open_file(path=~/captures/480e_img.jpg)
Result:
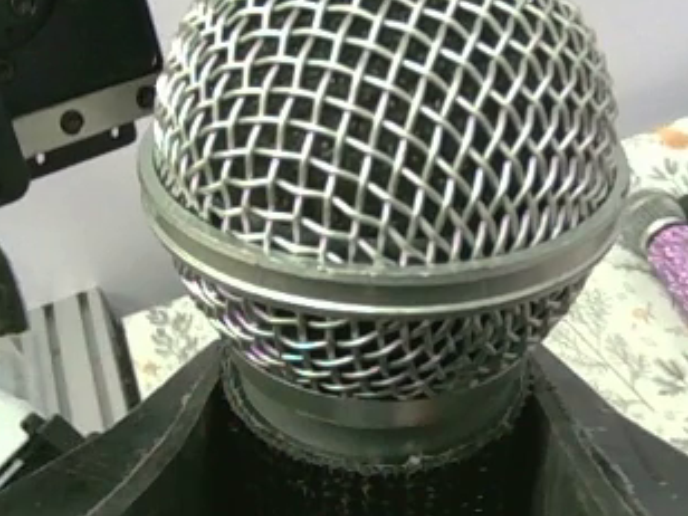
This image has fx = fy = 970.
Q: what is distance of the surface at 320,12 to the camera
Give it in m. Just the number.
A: 0.09
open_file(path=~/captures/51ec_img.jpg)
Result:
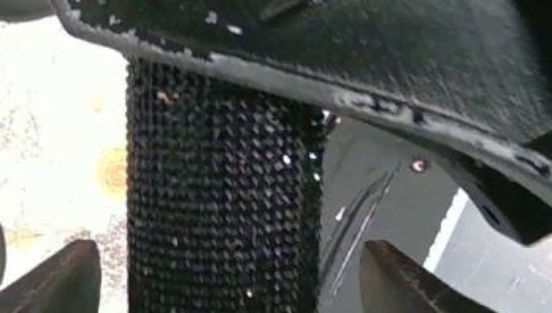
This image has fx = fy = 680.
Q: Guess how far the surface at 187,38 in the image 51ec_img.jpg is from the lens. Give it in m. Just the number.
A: 0.11
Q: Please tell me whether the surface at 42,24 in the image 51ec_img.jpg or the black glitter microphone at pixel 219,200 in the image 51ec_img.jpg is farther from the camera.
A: surface at 42,24 in the image 51ec_img.jpg
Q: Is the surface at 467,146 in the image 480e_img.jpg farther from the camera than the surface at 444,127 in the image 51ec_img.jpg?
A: no
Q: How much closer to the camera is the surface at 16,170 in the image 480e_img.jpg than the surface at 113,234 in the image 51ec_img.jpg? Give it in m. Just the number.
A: 0.25
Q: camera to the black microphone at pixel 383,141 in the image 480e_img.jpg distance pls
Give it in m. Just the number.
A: 0.08
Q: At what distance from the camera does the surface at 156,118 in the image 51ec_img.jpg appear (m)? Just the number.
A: 0.12
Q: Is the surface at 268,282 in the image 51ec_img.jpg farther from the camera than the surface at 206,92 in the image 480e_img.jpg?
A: yes
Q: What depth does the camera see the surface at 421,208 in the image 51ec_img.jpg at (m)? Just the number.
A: 0.54
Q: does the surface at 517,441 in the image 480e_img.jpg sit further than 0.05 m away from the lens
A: yes
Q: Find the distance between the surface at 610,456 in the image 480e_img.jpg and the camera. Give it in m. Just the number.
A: 0.09
